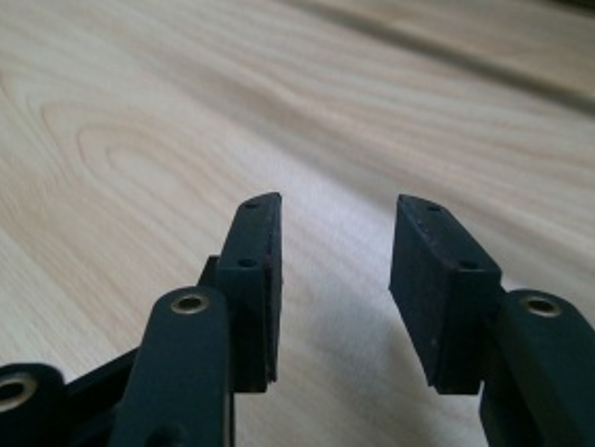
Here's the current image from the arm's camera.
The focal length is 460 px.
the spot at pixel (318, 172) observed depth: 151mm
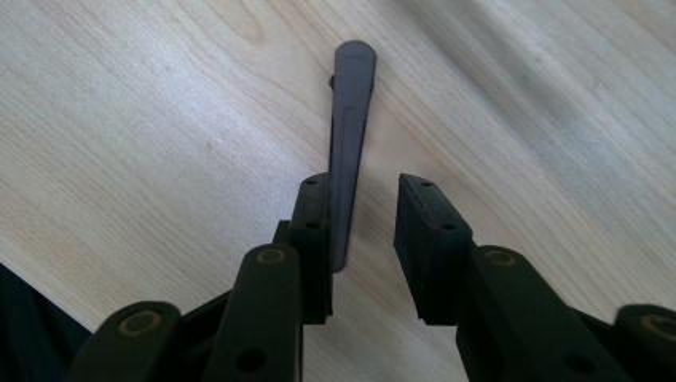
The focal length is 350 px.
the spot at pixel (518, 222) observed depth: 122mm
